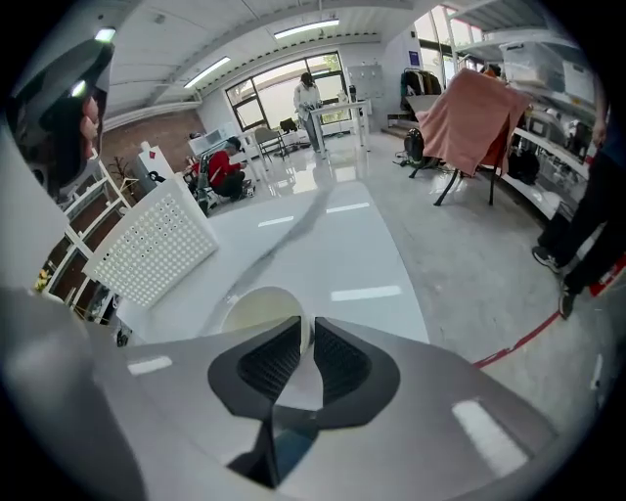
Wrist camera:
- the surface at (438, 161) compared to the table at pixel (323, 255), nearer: The table at pixel (323, 255).
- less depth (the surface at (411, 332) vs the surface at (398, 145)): The surface at (411, 332).
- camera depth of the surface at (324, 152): 2.22 m.
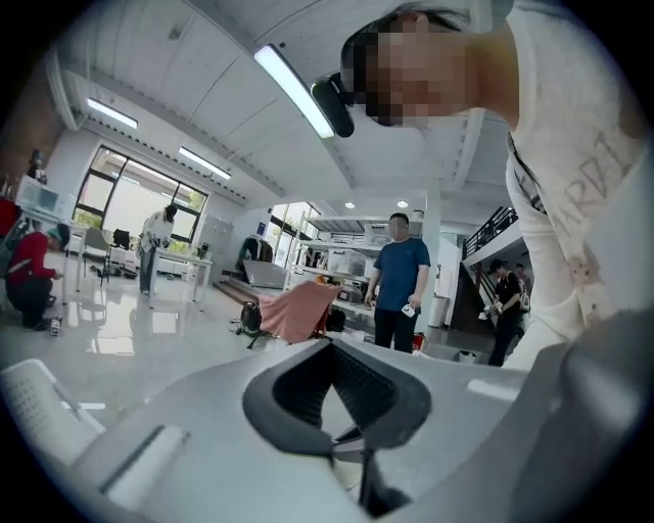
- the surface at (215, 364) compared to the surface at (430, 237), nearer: The surface at (215, 364).
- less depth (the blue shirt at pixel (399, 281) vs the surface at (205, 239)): The blue shirt at pixel (399, 281).
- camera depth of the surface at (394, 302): 1.37 m.
